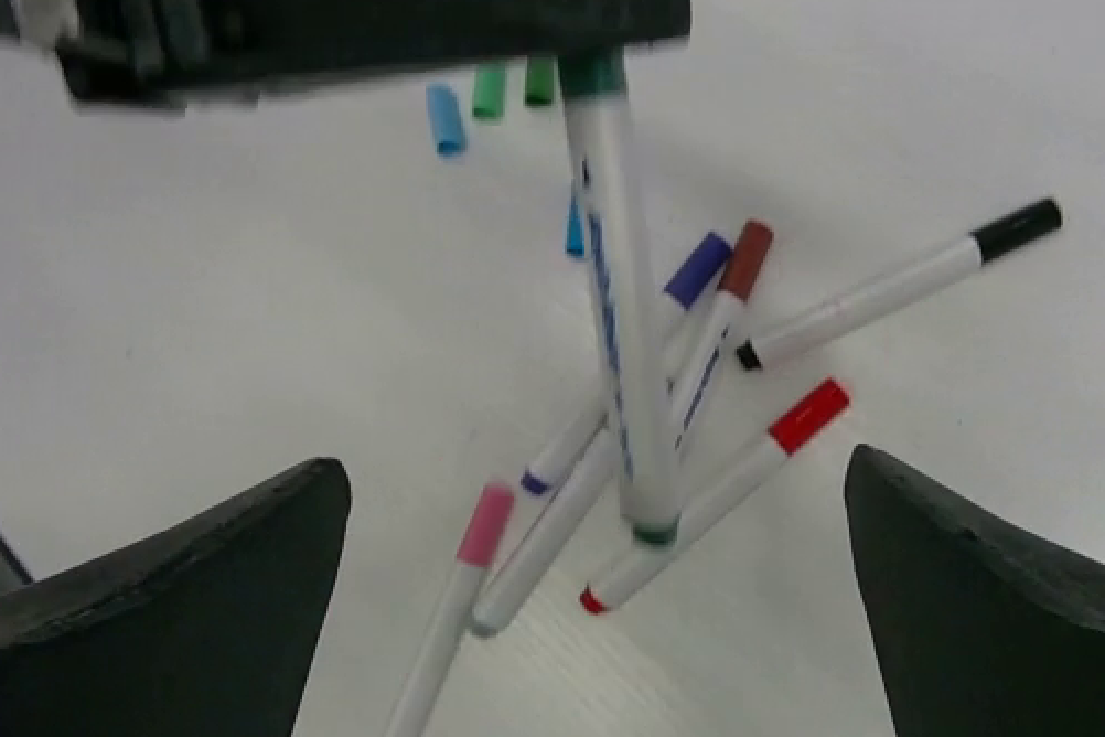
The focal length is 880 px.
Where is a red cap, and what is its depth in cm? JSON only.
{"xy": [828, 398], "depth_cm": 30.8}
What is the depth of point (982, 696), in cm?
9.4
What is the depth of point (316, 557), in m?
0.134
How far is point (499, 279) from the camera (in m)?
0.363
